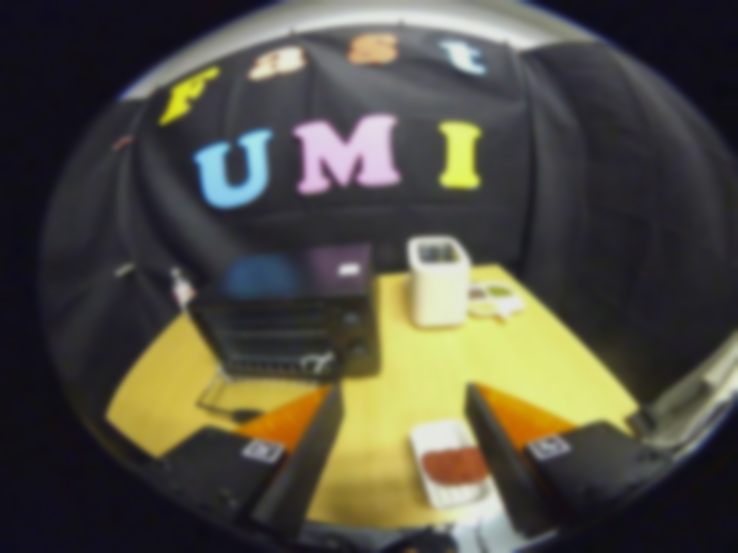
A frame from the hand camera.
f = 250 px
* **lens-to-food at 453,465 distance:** 19 centimetres.
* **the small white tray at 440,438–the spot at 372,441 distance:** 10 centimetres.
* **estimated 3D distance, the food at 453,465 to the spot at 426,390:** 17 centimetres.
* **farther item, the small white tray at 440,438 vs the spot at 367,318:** The spot at 367,318.
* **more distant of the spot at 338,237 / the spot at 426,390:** The spot at 338,237.
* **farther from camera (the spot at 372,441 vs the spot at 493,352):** The spot at 493,352.
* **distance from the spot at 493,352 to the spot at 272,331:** 44 centimetres.
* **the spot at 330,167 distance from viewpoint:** 78 centimetres.
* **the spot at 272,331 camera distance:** 48 centimetres.
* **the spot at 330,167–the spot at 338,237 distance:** 29 centimetres.
